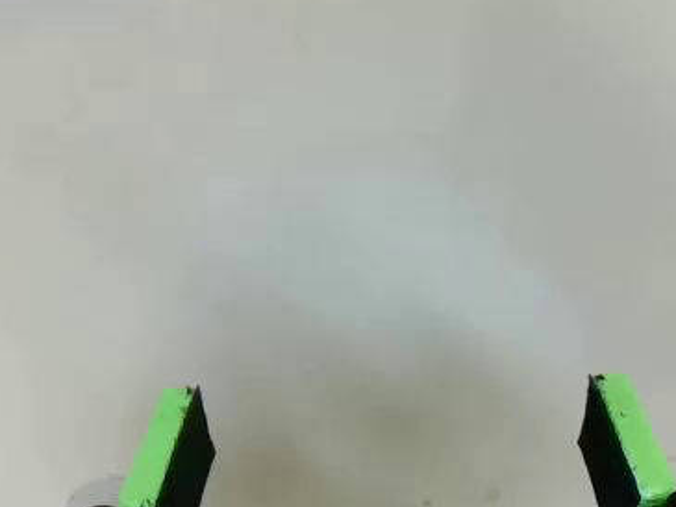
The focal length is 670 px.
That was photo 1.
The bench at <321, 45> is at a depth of 25 centimeters.
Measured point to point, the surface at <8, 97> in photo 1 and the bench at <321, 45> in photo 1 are 13 centimeters apart.
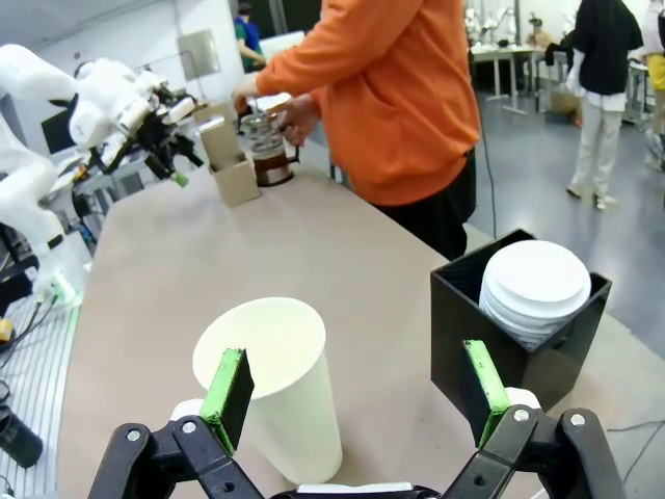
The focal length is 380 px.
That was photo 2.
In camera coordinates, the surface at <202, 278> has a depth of 62 centimeters.
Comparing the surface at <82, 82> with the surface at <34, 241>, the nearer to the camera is the surface at <82, 82>.
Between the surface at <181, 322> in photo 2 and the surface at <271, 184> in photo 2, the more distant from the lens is the surface at <271, 184> in photo 2.
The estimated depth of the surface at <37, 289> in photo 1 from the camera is 24 centimeters.
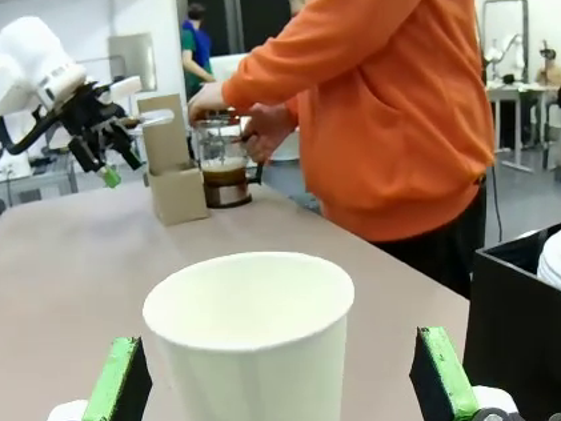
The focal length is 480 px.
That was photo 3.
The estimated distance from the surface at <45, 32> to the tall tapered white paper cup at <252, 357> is 78 centimeters.
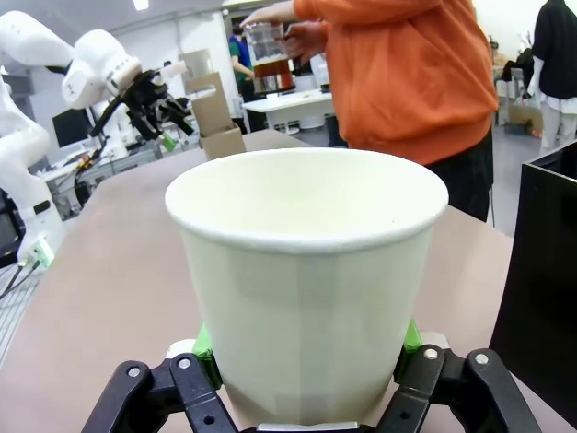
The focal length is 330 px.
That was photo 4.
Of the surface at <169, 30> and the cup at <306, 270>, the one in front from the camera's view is the cup at <306, 270>.
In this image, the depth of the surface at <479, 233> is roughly 34 centimeters.
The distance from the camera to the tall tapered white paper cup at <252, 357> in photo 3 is 16 centimeters.
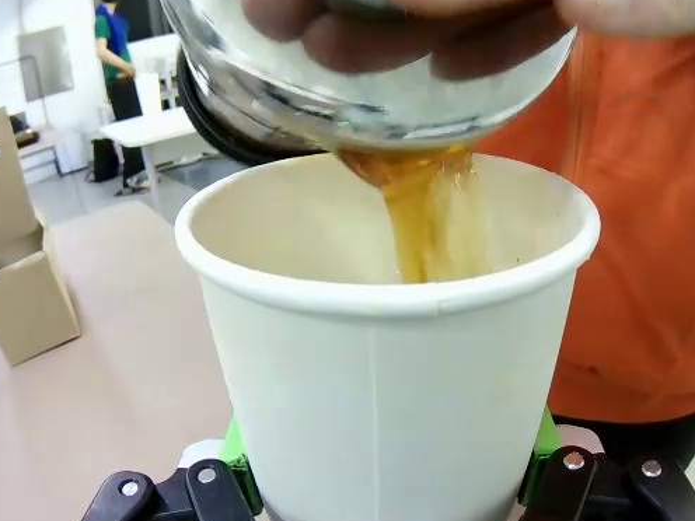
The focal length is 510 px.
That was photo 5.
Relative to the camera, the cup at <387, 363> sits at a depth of 7 centimeters.
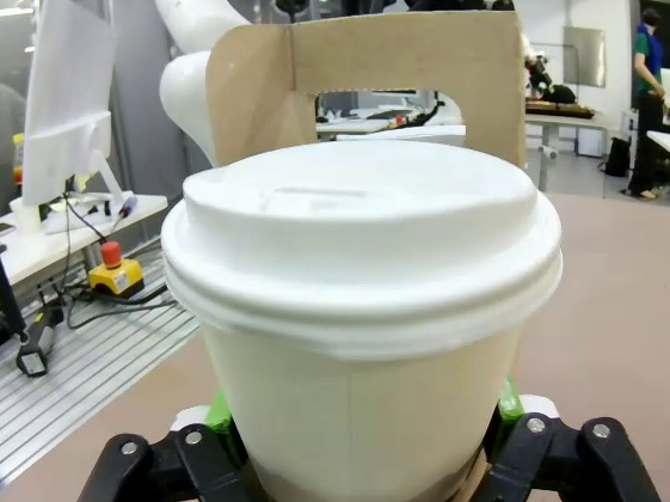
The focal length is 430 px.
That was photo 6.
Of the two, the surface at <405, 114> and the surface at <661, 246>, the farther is the surface at <405, 114>.
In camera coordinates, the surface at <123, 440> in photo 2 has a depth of 8 centimeters.
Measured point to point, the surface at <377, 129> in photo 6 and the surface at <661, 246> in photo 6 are 184 centimeters apart.
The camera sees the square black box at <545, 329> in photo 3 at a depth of 23 centimeters.
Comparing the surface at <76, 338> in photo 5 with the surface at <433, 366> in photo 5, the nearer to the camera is the surface at <433, 366> in photo 5.
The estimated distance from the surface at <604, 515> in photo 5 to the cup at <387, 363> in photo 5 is 6 centimeters.
